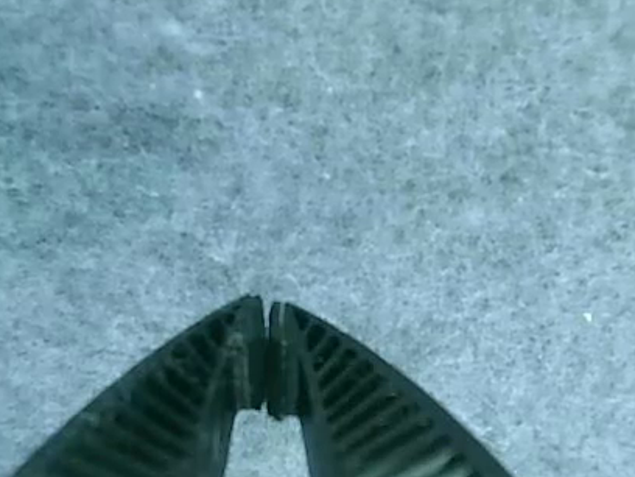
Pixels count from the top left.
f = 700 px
[request] What depth does the camera see the spot at pixel (228, 287) at? Round it.
[reply] 0.15 m
[request] depth from camera for the spot at pixel (50, 56)
Round it.
[reply] 0.13 m
[request] What's the distance to the spot at pixel (97, 290) from the camera position? Round it.
[reply] 0.14 m
